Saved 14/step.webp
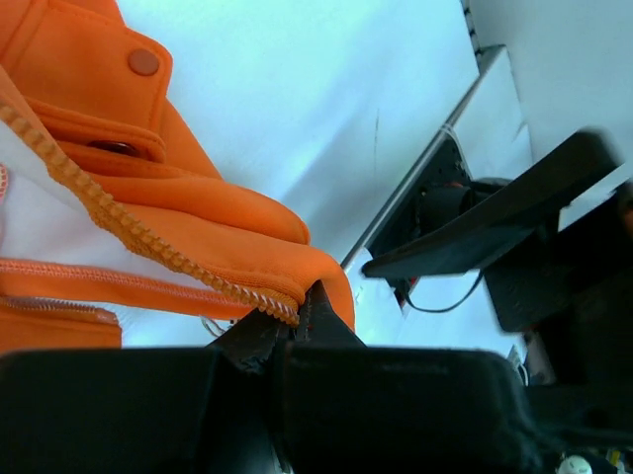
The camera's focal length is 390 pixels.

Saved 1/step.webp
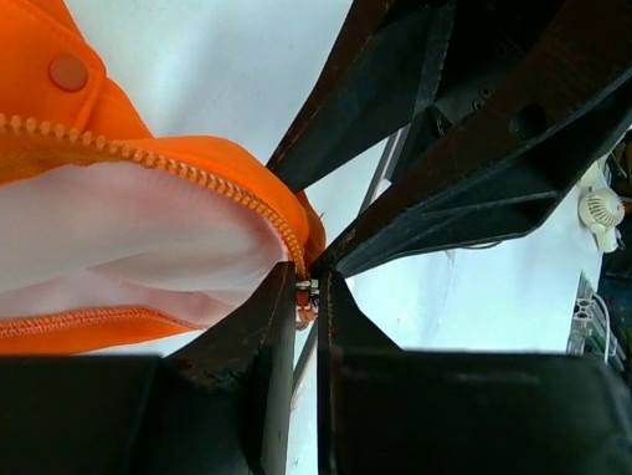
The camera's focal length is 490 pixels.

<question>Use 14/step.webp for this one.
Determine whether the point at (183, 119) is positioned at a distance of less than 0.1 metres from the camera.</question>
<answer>No</answer>
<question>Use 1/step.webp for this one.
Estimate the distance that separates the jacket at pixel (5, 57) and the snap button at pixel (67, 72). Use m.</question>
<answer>About 0.023 metres</answer>
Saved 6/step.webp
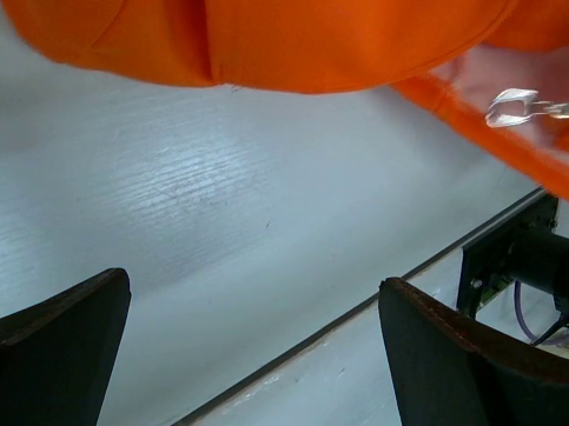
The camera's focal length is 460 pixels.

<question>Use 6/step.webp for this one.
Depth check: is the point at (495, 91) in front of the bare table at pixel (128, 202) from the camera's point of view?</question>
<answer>No</answer>
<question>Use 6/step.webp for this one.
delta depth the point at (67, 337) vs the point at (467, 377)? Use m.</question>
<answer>About 0.023 metres</answer>
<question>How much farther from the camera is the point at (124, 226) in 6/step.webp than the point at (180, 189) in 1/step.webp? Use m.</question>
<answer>0.082 metres</answer>
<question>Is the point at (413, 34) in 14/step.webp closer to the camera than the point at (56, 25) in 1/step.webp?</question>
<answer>No</answer>
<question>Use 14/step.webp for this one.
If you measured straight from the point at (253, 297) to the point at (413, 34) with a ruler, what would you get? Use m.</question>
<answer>About 0.426 metres</answer>
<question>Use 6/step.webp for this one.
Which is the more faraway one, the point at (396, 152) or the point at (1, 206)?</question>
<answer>The point at (396, 152)</answer>
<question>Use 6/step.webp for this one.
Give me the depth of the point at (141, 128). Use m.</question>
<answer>About 0.214 metres</answer>
